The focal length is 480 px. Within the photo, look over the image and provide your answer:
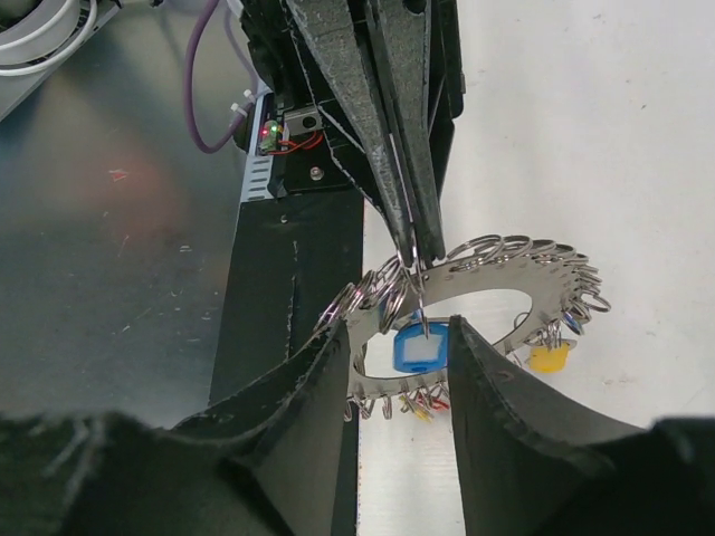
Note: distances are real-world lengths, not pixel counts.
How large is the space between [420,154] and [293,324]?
11.39 inches

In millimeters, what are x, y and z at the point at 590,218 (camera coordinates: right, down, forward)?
(201, -43, 399)

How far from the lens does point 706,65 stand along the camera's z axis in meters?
0.437

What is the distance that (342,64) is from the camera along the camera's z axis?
0.159 metres

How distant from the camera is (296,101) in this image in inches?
8.50

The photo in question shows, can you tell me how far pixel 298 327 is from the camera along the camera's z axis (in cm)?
42.1

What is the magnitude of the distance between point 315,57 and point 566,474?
0.497 ft

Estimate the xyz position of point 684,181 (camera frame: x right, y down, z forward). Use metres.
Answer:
(0.284, -0.075, 0.393)

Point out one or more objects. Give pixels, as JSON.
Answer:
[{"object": "yellow tag", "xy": [549, 357]}, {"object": "large silvery metal keyring", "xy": [497, 278]}, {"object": "blue-tagged key", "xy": [420, 347]}]

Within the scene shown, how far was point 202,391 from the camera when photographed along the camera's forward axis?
1.366 feet

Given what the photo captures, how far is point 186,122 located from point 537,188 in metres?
0.395

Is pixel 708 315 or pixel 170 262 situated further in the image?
pixel 170 262

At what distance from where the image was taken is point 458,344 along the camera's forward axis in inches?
4.67

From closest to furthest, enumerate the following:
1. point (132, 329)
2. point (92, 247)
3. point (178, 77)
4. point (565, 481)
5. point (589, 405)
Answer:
point (565, 481) < point (589, 405) < point (132, 329) < point (92, 247) < point (178, 77)

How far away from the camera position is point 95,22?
0.653 meters

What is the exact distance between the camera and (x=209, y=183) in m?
0.517

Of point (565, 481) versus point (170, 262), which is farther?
point (170, 262)

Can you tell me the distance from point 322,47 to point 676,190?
36.9 centimetres
